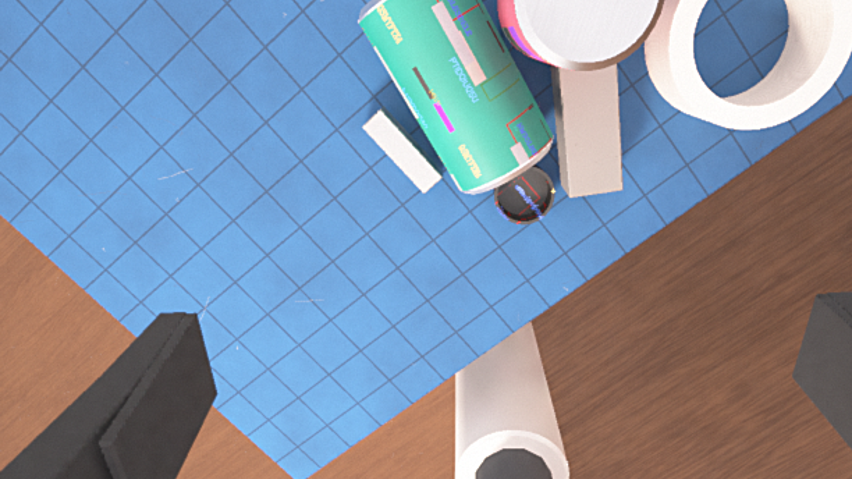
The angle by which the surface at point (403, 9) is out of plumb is 80°.
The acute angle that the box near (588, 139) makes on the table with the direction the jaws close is 83°.
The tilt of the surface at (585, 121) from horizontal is 0°.
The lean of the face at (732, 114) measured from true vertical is 90°.
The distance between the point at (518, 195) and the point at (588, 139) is 7cm.
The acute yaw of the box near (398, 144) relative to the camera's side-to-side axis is 47°.
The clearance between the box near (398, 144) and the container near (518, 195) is 4cm.
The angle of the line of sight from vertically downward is 19°.
